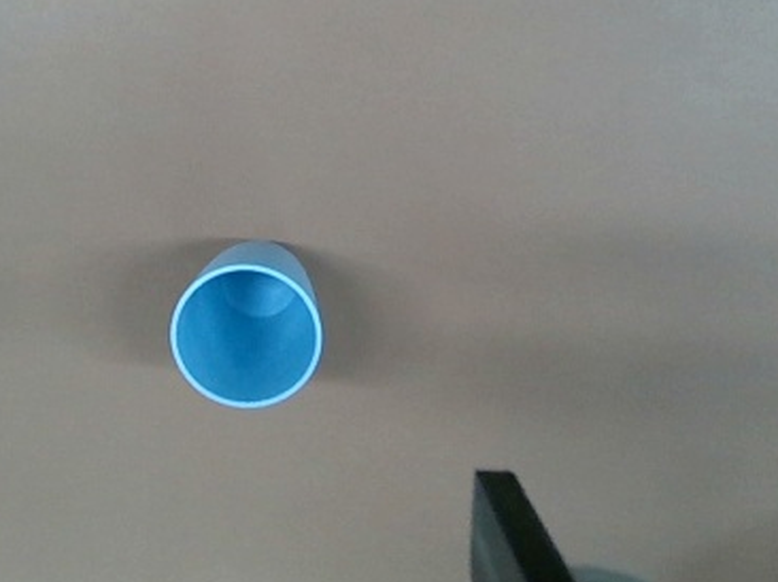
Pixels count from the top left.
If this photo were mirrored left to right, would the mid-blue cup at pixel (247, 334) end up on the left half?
no

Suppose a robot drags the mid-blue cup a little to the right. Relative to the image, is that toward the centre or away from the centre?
toward the centre

